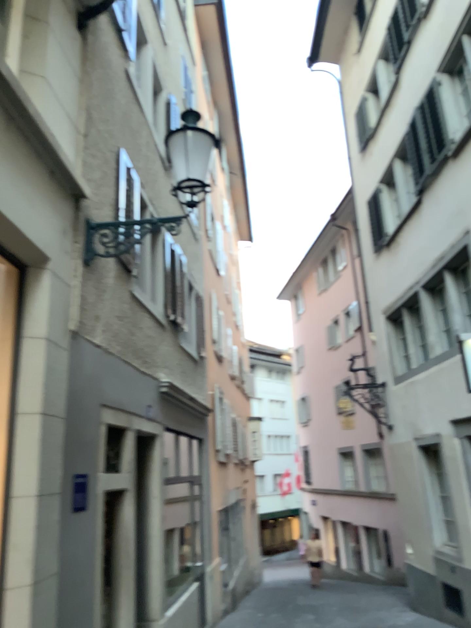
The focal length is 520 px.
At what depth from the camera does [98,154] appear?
4.87m

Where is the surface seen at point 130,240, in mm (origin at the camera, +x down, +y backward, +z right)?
(-660, -4777, -978)

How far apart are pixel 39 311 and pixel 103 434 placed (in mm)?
1456

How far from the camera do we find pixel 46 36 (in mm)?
4344

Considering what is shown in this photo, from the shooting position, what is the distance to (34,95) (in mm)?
3936

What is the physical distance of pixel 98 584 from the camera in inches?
169

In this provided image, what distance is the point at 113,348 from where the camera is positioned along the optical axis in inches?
189

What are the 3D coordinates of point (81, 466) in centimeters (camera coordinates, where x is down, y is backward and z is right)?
(122, -414, -124)

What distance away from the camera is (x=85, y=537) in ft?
13.5

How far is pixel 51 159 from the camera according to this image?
3955 mm

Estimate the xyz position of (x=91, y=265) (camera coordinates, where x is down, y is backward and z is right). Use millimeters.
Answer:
(-416, -4570, -1280)

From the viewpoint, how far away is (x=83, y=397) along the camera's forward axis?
4.28 meters

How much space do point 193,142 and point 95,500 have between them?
10.4ft

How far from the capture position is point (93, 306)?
15.0ft
